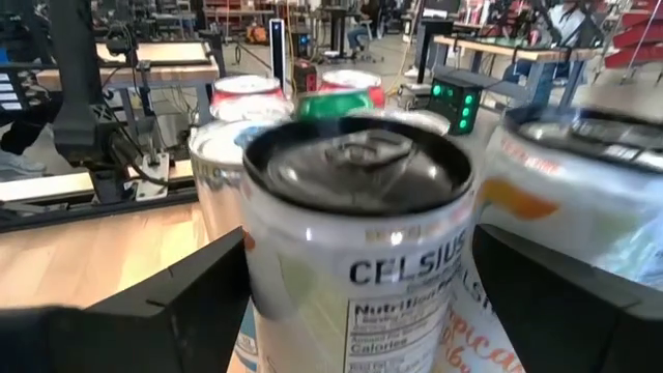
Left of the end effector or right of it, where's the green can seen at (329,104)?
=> left
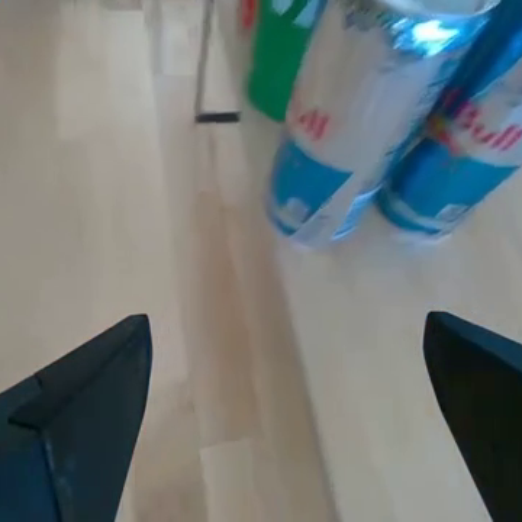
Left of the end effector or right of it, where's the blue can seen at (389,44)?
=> right
